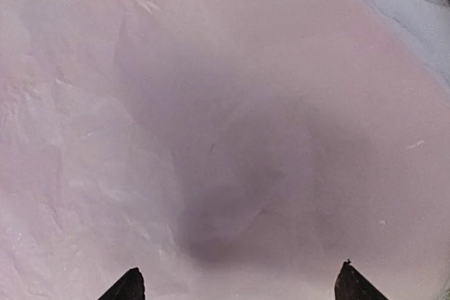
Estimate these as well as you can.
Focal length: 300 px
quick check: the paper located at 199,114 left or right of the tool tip The paper located at 199,114? left.
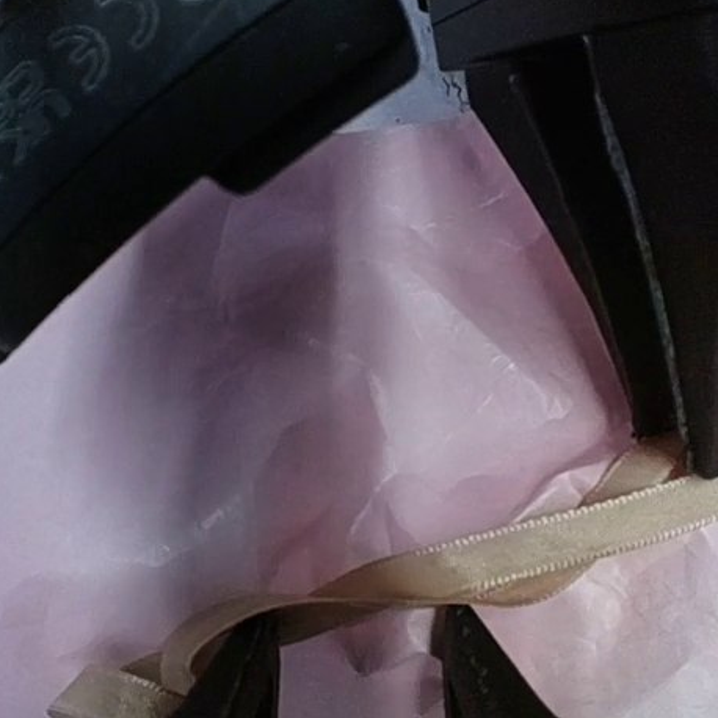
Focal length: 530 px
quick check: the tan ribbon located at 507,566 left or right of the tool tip The tan ribbon located at 507,566? right.
